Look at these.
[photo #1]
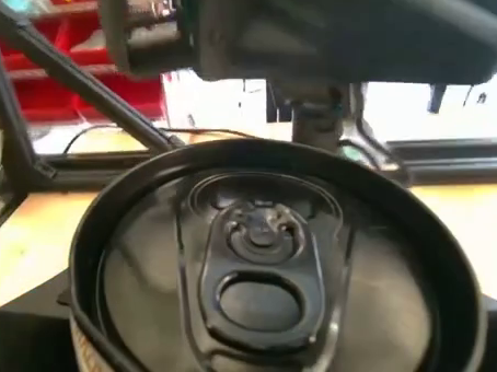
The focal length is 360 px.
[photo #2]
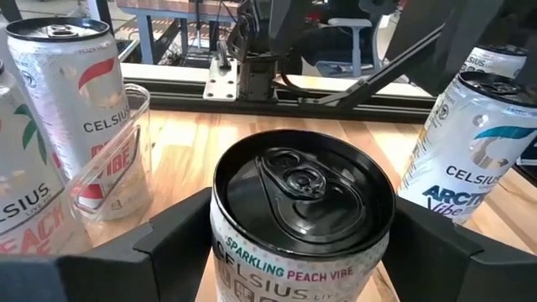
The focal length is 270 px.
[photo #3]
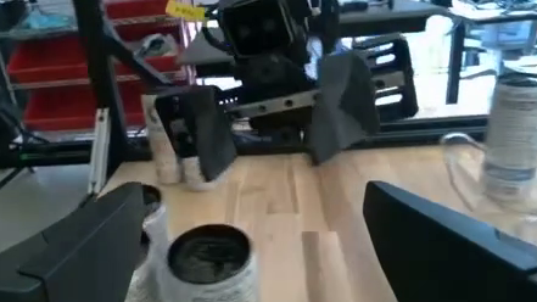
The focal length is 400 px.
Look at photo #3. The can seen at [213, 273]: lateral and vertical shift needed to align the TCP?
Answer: Left by 0.6 in, down by 4.0 in
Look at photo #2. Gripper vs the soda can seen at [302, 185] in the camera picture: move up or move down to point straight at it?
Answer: Up
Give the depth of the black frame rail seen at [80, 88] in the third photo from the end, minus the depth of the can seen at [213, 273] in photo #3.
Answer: 5.5 in
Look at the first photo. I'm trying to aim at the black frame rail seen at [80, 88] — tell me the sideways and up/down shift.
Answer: Left by 5.4 in, up by 0.4 in
